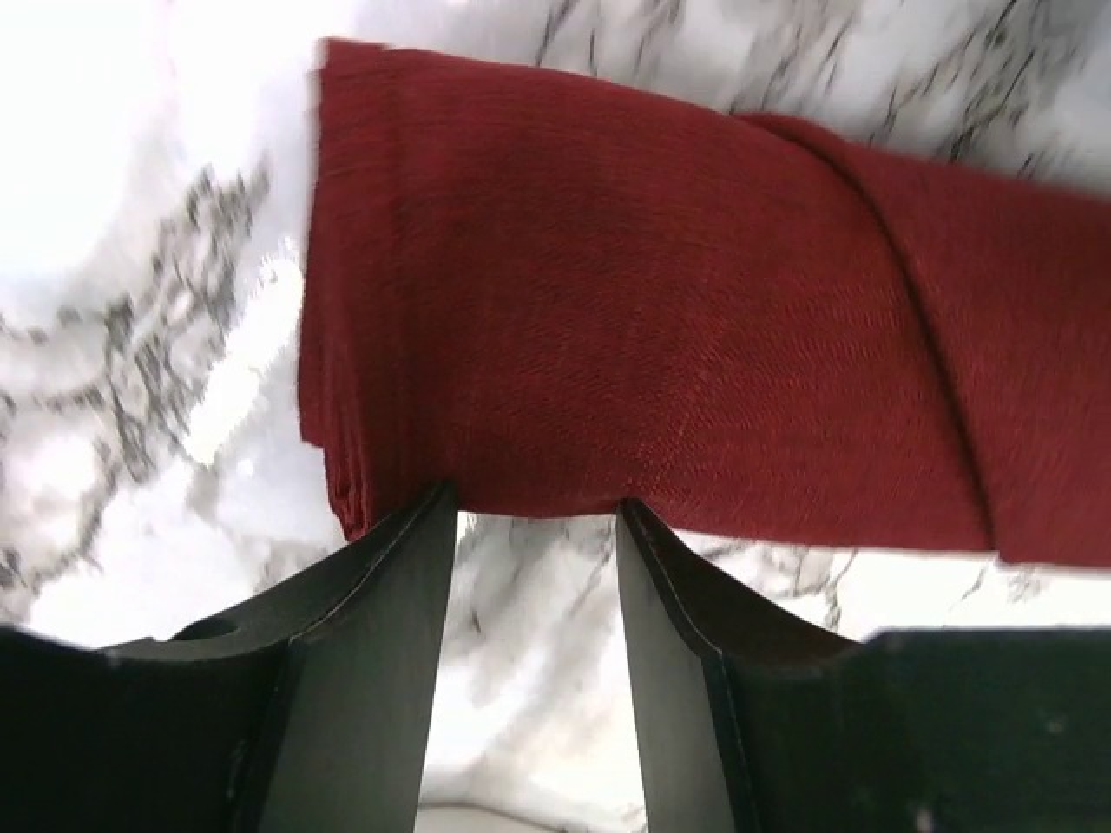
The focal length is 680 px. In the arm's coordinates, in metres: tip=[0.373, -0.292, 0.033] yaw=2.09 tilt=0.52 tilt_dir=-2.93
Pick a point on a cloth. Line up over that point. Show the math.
Cloth: pixel (592, 294)
Spot straight below the gripper: (531, 510)
Gap right in the image: about 0.012 m
Gap up in the image: about 0.047 m
Image right, in the arm's axes = (cos(yaw), sin(yaw)) = (cos(2.09), sin(2.09)) = (-0.496, 0.868)
Image up, in the arm's axes = (-sin(yaw), cos(yaw)) = (-0.868, -0.496)
Move = gap right * image right + gap up * image up = 0.012 * (-0.496, 0.868) + 0.047 * (-0.868, -0.496) = (-0.047, -0.013) m
New position = tip + move = (0.373, -0.292) + (-0.047, -0.013) = (0.326, -0.305) m
Length of the move = sqrt((-0.047)^2 + (-0.013)^2) = 0.049 m
Lined up to begin with (within 0.02 m)? 0.049 >= 0.02, so no
